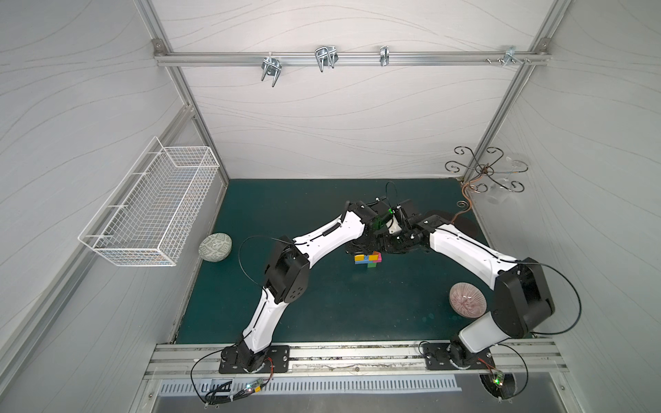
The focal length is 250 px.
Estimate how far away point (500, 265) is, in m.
0.485
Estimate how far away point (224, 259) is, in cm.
93.1
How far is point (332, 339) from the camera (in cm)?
78.8
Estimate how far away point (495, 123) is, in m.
1.012
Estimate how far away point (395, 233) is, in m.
0.787
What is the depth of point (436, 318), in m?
0.830
